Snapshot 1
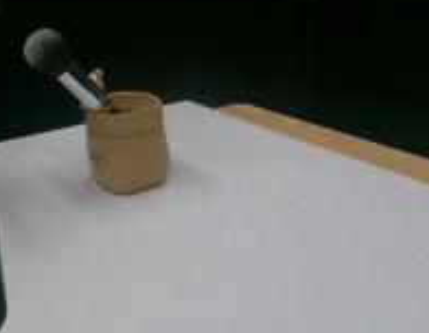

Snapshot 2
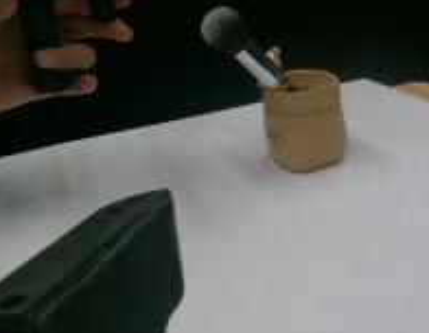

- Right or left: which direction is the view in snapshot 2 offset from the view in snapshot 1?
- left
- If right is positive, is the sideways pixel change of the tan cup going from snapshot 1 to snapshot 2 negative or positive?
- positive
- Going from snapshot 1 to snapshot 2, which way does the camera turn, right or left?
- left
